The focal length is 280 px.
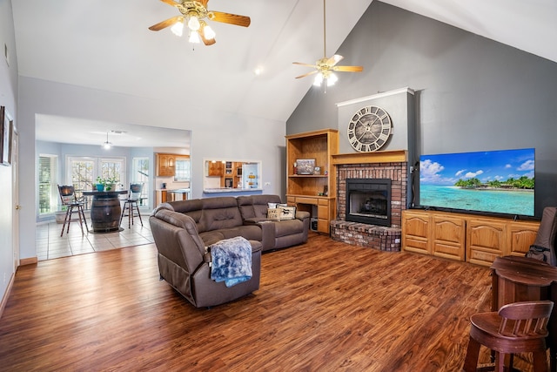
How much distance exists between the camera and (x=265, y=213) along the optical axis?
580 cm

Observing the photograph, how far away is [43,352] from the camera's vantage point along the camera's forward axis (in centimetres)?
220

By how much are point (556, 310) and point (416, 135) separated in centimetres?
403

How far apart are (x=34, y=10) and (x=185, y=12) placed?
2.34m

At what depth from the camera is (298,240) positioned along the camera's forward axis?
5.47 meters

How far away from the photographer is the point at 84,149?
30.9ft

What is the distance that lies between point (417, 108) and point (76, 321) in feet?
19.9

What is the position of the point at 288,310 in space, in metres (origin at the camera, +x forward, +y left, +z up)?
(2.88, -0.10, -1.30)

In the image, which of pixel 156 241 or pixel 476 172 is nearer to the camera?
pixel 156 241

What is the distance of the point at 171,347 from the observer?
2264 millimetres

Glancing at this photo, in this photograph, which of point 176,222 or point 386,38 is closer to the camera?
point 176,222

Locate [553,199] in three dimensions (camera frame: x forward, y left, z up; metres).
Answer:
(4.00, -3.99, -0.20)

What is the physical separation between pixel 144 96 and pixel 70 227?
455 centimetres

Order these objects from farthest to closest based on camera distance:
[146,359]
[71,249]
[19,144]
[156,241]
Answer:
1. [71,249]
2. [19,144]
3. [156,241]
4. [146,359]

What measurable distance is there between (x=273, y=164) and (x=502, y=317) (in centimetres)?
637

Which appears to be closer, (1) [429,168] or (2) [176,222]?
(2) [176,222]

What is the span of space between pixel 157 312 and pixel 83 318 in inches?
27.2

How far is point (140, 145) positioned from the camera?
9.74m

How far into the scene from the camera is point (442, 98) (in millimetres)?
5031

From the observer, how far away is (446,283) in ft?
11.8

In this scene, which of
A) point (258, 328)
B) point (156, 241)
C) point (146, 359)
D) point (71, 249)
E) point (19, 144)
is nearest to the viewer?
point (146, 359)

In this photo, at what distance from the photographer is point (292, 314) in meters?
2.81

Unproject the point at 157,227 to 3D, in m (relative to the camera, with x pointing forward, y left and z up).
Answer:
(3.25, 1.42, -0.49)
